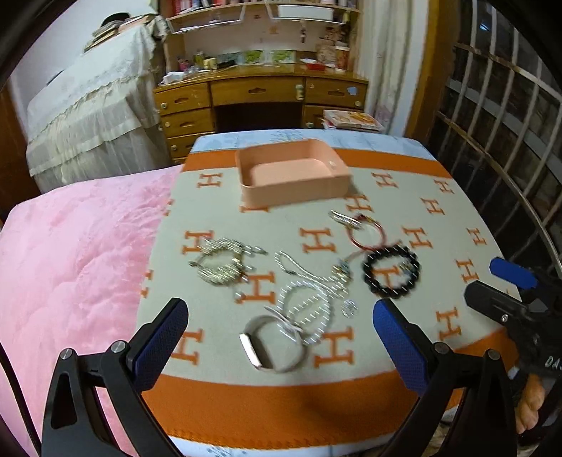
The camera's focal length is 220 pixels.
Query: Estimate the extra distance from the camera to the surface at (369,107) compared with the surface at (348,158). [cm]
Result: 56.7 cm
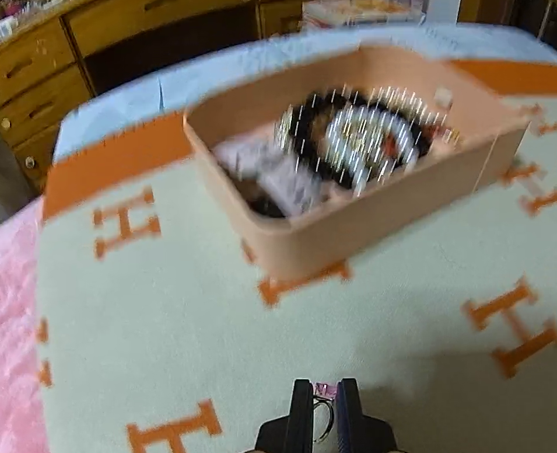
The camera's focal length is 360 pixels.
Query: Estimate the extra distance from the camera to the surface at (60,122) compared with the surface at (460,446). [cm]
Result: 80.7 cm
